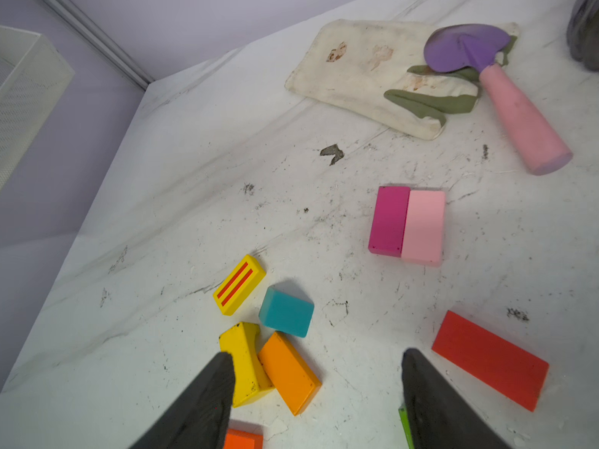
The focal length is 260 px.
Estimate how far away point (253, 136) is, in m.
0.385
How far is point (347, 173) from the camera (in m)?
0.290
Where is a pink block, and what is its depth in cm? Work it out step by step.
Position in the image: (426, 205)
Endpoints: (421, 263), (425, 191)
Size in pixels = √((425 − 421)² + (263 − 191)²) = 72 px
Actual size ≈ 6.1 cm
Distance = focal length × actual size / size in pixels = 260 × 6.1 / 72 = 22.0 cm
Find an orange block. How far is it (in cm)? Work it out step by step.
Position in the image: (292, 376)
Endpoints: (273, 383), (304, 361)
Size in pixels = √((304 − 273)² + (383 − 361)²) = 38 px
Actual size ≈ 3.2 cm
Distance = focal length × actual size / size in pixels = 260 × 3.2 / 38 = 21.9 cm
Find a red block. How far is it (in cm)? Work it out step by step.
Position in the image: (505, 367)
Endpoints: (480, 379), (502, 338)
Size in pixels = √((502 − 480)² + (379 − 338)²) = 47 px
Actual size ≈ 2.9 cm
Distance = focal length × actual size / size in pixels = 260 × 2.9 / 47 = 16.0 cm
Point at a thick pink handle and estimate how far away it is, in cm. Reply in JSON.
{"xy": [545, 154], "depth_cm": 19.2}
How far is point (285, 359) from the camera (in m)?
0.223
